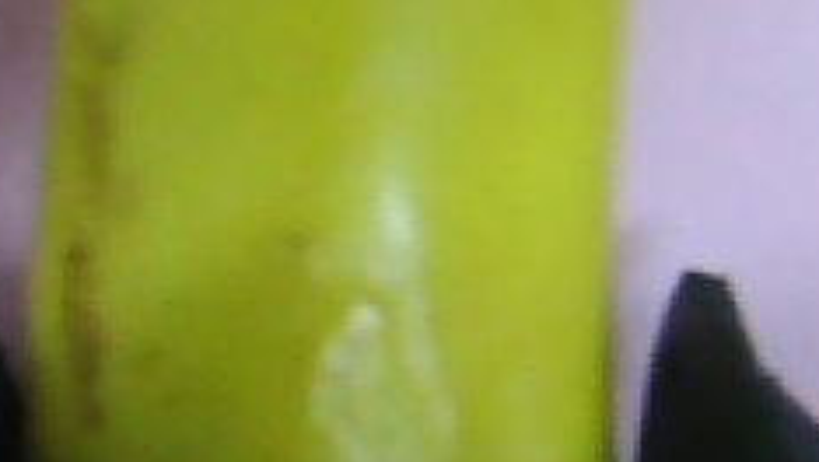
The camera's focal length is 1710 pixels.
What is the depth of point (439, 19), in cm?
10.6
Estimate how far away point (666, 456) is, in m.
0.12
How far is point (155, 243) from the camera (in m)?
0.10
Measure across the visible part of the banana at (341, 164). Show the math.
Real size ≈ 3.7 cm
Endpoints: (45, 167), (609, 163)
Size in the image = sqrt((609 - 45)^2 + (167 - 163)^2) = 564 px
